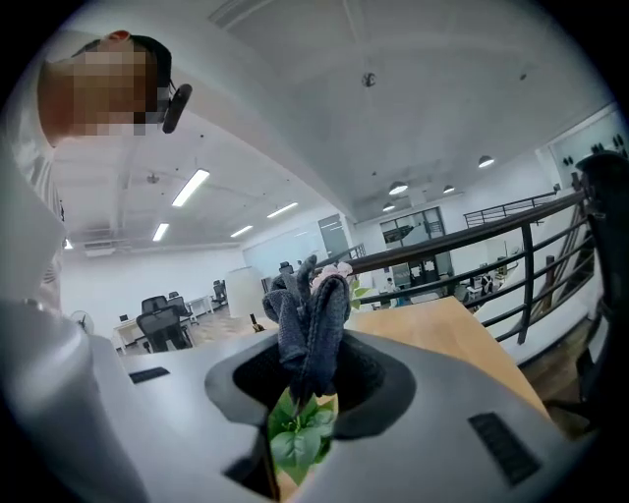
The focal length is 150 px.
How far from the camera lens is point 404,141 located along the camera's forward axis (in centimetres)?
295.9

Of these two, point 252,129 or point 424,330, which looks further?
point 252,129

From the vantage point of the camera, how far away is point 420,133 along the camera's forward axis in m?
2.605

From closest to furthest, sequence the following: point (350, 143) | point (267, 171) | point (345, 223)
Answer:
point (350, 143) < point (267, 171) < point (345, 223)

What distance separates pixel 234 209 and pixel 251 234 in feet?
5.470

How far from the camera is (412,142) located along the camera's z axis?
2.996 metres

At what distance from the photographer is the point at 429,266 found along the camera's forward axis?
6.239m

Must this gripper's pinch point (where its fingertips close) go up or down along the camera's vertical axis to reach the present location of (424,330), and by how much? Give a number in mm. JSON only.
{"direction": "down", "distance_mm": 205}

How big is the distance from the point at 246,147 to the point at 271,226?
11.778 ft

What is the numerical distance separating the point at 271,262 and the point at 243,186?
3.208 metres

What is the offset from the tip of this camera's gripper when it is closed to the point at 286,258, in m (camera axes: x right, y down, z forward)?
(-1.080, 0.090, 5.674)

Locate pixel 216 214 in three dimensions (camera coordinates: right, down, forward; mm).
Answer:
(-3362, -1406, 4512)

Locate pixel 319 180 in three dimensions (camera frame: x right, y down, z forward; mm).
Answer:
(85, -1102, 2044)

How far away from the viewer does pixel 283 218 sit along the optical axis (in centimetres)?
573.0

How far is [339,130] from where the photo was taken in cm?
248.4

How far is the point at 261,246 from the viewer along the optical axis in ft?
20.016

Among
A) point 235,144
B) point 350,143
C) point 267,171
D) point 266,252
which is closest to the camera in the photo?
point 235,144

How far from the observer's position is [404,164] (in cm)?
402.5

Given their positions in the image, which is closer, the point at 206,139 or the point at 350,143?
the point at 206,139

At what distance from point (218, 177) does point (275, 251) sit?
11.476 ft

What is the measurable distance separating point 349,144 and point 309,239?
336.6 cm

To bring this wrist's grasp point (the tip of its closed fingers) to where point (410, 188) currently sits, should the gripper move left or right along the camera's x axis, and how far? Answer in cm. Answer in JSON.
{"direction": "right", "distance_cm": 387.5}

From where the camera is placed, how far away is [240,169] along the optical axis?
9.871ft

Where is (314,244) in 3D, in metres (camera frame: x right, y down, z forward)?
(-0.004, -0.409, 5.437)

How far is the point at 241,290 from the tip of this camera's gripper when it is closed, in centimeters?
48.8

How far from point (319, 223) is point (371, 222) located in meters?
3.084

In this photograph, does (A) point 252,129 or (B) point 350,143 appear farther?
(B) point 350,143
